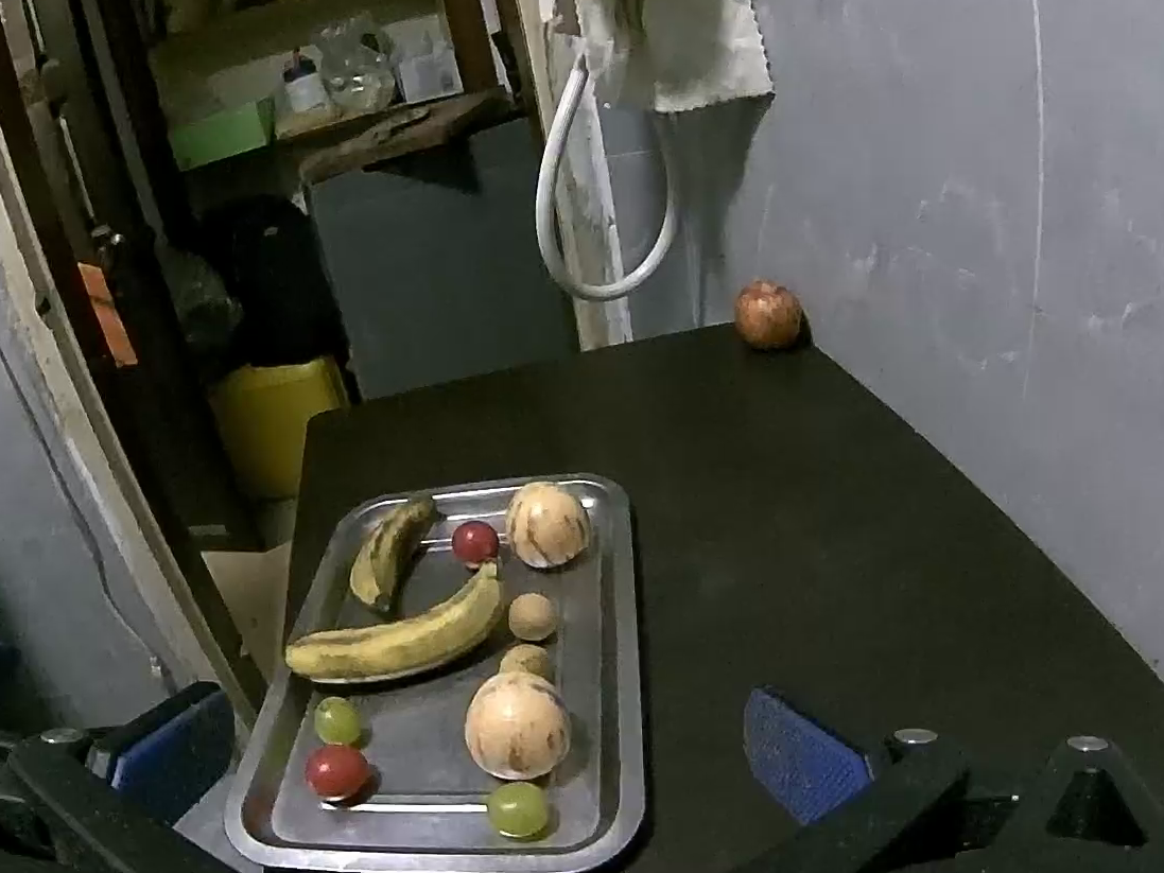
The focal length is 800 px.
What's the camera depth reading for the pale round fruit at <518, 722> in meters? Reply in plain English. The distance between the lens and the pale round fruit at <518, 722> is 0.348 m.
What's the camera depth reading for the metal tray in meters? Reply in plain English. The distance between the lens and the metal tray is 0.359 m.
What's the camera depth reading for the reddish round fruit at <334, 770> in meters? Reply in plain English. The distance between the lens and the reddish round fruit at <334, 770> is 0.367 m.
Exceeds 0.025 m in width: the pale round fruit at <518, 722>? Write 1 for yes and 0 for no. 1
